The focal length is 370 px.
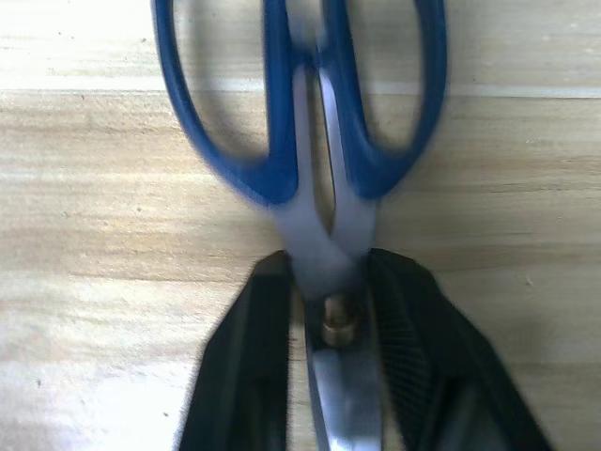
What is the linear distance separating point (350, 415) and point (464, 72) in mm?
99

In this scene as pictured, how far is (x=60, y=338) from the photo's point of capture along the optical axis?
0.104m

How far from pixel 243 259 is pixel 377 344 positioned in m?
0.042

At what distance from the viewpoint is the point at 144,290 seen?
106 mm

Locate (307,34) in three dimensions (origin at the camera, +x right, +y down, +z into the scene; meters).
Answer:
(0.002, -0.051, 0.098)

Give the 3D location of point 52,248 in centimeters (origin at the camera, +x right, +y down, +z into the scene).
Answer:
(-7.1, 0.6, 10.5)

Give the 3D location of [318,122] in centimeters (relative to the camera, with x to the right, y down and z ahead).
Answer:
(0.5, -2.7, 9.7)

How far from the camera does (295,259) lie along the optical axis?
9.4 cm

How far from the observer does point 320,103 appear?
9.7cm

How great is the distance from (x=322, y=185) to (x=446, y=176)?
3.7 centimetres

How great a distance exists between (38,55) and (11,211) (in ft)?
0.151

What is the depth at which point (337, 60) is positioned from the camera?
0.314ft

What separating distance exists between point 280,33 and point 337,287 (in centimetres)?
6.8

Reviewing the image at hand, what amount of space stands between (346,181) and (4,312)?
0.103m

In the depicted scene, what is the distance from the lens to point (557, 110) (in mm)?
108

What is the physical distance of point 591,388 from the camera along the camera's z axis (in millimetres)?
105

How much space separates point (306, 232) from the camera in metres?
0.095

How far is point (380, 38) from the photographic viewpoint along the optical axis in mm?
105
